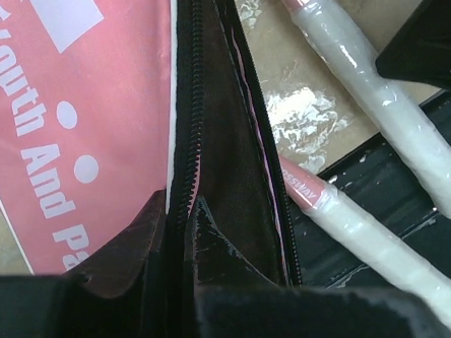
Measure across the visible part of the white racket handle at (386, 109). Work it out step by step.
Actual size ≈ 2.4 cm
Endpoints: (373, 120), (406, 93)
Apparent size = √((406 - 373)² + (120 - 93)²) = 43 px
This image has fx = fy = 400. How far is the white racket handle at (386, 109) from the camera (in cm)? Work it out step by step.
Depth = focal length × actual size / apparent size = 400 × 2.4 / 43 = 22.3 cm
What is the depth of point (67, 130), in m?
0.192
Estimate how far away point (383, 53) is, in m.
0.206
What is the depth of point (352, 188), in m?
0.258
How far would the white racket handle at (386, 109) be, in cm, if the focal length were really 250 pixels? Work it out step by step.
Depth = focal length × actual size / apparent size = 250 × 2.4 / 43 = 14.0 cm
